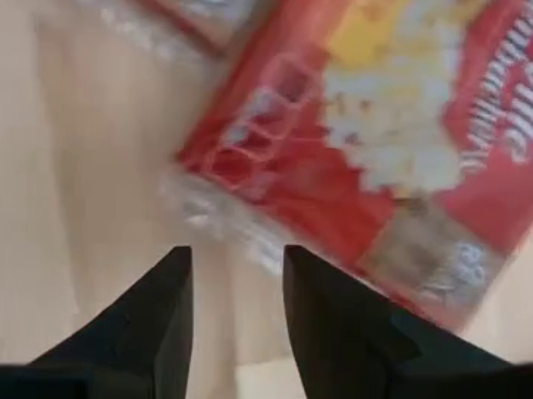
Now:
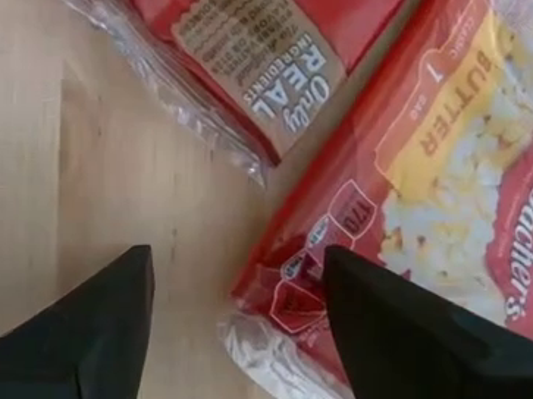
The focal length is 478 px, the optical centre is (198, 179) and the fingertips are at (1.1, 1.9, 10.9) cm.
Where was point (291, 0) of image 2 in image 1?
out of view
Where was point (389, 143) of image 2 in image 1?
[327, 14]
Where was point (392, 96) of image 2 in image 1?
out of view
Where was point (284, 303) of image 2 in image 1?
[224, 163]
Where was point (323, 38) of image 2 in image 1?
out of view
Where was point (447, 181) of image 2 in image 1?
[394, 44]
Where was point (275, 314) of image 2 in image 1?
[214, 172]
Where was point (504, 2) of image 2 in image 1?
out of view
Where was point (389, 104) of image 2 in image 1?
out of view
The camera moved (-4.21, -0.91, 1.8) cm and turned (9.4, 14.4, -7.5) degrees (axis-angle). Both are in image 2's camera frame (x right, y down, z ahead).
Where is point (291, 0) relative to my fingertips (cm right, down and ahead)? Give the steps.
Same point in image 1: out of view, so can't triangulate
Depth by eye ≈ 11.1 cm
Right of the camera = (x - centre x) × depth / focal length = (291 - 198) × 11.1 / 478 = 2.2 cm
Down from the camera = (y - centre y) × depth / focal length = (0 - 179) × 11.1 / 478 = -4.2 cm
Offset = (right, down, depth) - fingertips = (2.2, -4.2, 11.1) - (1.1, 1.9, 10.9) = (1.1, -6.1, 0.2) cm
Would the fingertips close on that exact spot? no
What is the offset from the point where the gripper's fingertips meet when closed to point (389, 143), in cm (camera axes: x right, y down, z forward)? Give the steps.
Same point in image 1: (327, 14)
Lens distortion: small
With the camera's turn undone = (327, 14) rotated by (-9.4, -14.4, 7.5) degrees = (215, 111)
Disparity in x = 215 - 389 = -174 px
Pixels from centre = 215 - 198 = 17 px
Depth = (focal length × move right - pixels from centre × move ahead) / disparity = (478 × (-4.21) - 17 × 1.8) / (-174) = (-2012.38 - 30.6) / (-174) = -2042.98 / (-174) = 11.7 cm
Right of the camera = (x - centre x) × depth / focal length = (389 - 198) × 11.7 / 478 = 4.7 cm
Down from the camera = (y - centre y) × depth / focal length = (143 - 179) × 11.7 / 478 = -0.9 cm
Offset = (right, down, depth) - fingertips = (4.7, -0.9, 11.7) - (1.1, 1.9, 10.9) = (3.6, -2.8, 0.8) cm
Would the fingertips close on that exact spot? no
